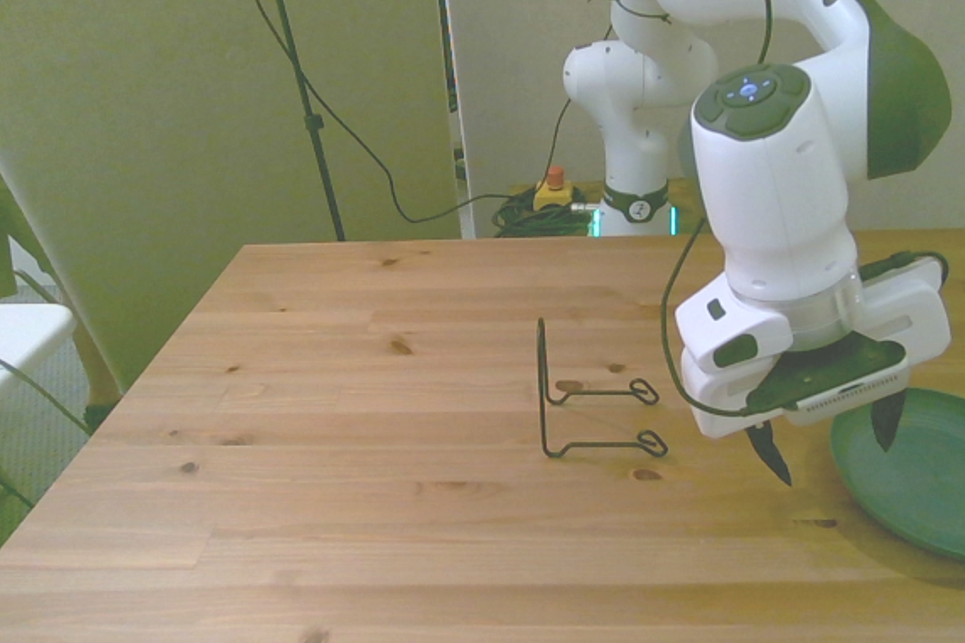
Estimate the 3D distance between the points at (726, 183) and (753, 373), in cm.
16.6
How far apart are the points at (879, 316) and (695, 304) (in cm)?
12.8
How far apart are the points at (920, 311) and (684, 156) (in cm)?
20.2
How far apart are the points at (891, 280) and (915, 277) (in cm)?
1.5
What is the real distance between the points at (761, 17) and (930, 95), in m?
0.21
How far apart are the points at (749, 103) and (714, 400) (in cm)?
22.5
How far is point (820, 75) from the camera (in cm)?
45.1
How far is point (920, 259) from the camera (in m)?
0.46
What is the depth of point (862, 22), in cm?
47.7
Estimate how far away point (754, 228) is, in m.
0.40
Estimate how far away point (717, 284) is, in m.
0.49
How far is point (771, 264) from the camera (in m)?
0.42
